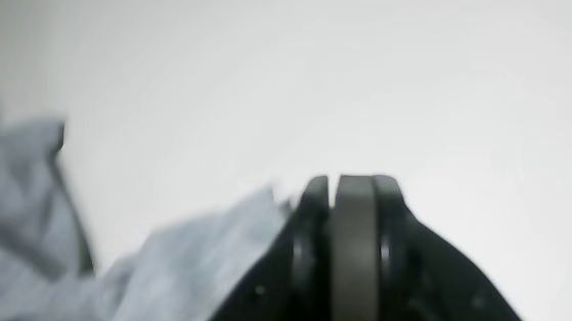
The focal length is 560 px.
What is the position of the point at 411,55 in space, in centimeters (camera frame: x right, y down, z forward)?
(8.8, -7.1, 39.3)

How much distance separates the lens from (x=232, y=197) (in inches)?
14.80

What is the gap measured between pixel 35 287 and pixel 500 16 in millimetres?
360

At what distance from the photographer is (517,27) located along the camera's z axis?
0.383 m

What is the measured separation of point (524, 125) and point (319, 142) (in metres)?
0.133

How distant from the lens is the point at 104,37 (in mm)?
461

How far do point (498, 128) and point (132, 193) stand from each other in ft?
0.808

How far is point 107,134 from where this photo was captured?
16.60 inches

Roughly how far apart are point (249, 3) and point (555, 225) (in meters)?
0.273

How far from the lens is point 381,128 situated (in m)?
0.374

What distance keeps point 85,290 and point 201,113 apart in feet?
0.463

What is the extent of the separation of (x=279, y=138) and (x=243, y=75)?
6.0 cm

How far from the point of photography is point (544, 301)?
0.294 m

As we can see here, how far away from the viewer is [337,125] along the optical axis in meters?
0.384

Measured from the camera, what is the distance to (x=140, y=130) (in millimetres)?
418

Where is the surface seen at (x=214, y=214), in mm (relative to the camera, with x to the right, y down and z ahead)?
(-45, 36, 371)

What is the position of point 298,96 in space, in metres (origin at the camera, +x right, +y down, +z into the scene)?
(0.010, -0.043, 0.401)

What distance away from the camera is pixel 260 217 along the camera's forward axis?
35.8cm
